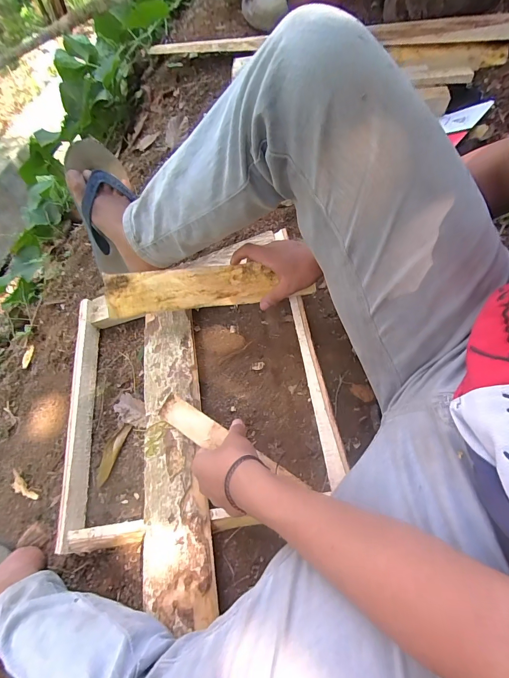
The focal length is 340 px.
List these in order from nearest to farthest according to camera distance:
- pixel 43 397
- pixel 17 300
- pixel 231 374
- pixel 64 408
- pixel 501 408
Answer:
pixel 501 408 → pixel 231 374 → pixel 64 408 → pixel 43 397 → pixel 17 300

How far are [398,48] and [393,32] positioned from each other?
0.049 meters

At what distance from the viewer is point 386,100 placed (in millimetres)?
259

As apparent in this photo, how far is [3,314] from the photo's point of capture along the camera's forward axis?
58.76 inches

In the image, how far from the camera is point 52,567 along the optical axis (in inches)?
20.77

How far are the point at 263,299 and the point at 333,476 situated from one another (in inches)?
10.29

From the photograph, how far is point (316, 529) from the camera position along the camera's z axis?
0.271 m

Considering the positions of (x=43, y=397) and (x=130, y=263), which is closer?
(x=130, y=263)

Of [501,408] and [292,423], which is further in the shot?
[292,423]

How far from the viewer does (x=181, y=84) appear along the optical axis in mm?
997

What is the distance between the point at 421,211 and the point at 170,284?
1.150ft

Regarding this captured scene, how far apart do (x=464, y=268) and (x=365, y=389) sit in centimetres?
23.6

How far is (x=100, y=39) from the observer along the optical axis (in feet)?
3.918

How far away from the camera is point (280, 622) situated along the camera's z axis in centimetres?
27.3

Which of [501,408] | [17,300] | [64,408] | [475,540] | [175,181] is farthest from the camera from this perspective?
[17,300]

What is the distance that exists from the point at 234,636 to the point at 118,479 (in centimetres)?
33.0

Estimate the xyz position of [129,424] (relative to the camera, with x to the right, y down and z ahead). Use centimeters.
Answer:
(-20.8, 14.2, 56.5)

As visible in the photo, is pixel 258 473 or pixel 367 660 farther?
pixel 258 473

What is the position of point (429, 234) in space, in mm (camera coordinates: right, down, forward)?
(152, -91, 295)

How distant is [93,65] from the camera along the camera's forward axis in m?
1.164

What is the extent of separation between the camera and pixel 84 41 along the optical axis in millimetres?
1177

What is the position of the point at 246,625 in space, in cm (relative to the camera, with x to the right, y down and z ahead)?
(-0.7, 23.5, 27.9)

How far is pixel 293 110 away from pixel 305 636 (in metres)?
0.410
